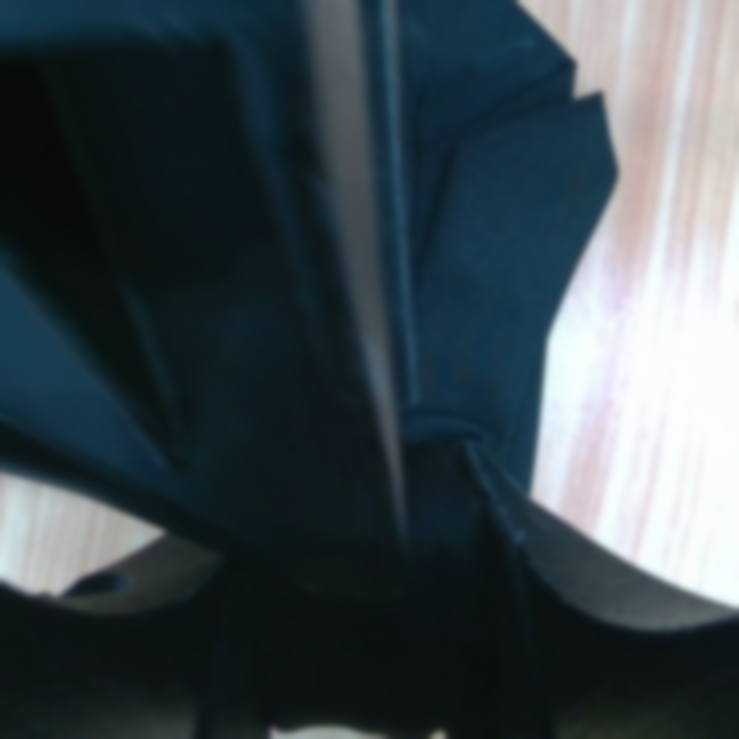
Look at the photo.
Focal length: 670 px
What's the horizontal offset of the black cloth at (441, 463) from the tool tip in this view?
right 0.5 in
